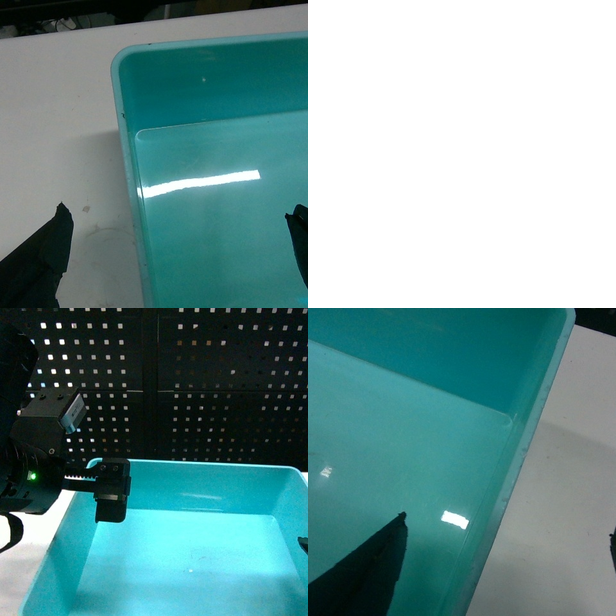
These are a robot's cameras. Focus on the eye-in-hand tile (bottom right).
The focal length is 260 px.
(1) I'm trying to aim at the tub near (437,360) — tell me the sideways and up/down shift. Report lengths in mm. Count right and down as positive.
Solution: -47, -44
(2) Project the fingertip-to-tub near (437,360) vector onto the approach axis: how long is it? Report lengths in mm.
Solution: 127
